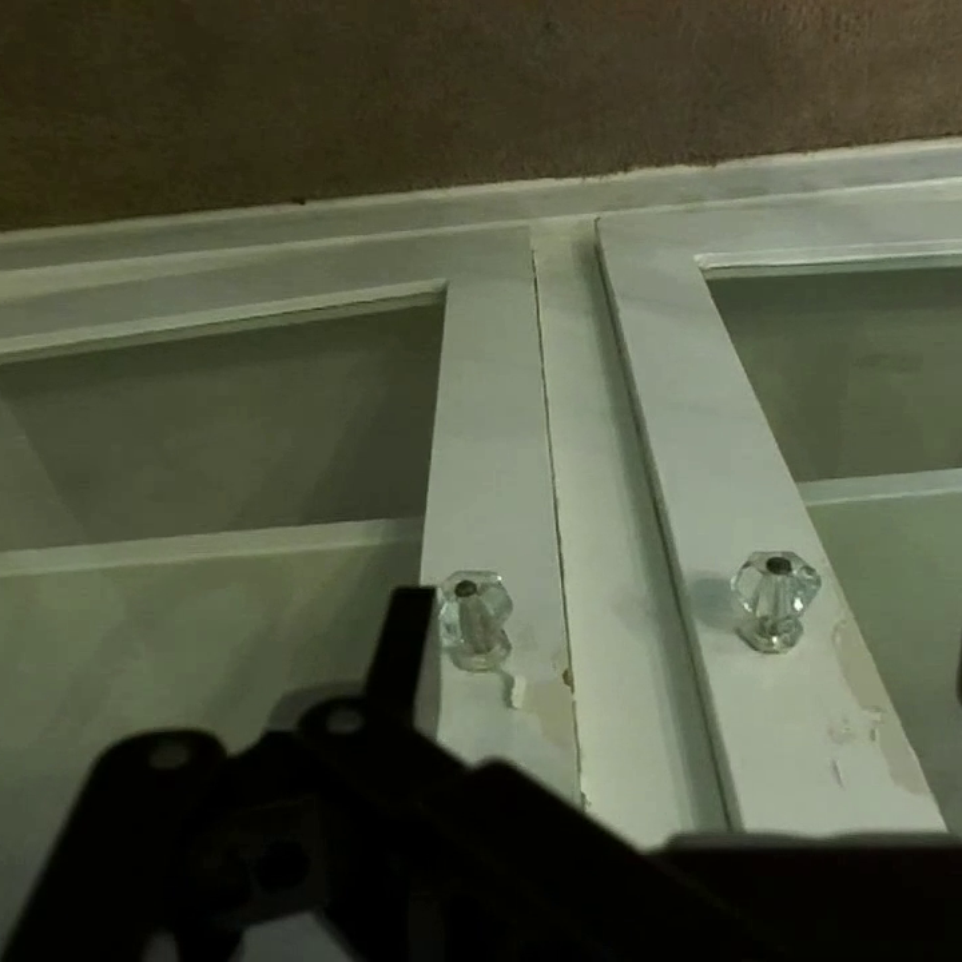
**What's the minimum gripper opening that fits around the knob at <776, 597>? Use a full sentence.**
The real-world width of the knob at <776, 597> is close to 2.7 cm.

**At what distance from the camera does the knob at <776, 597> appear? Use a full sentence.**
Along the camera's viewing axis, the knob at <776, 597> is 33.7 cm out.

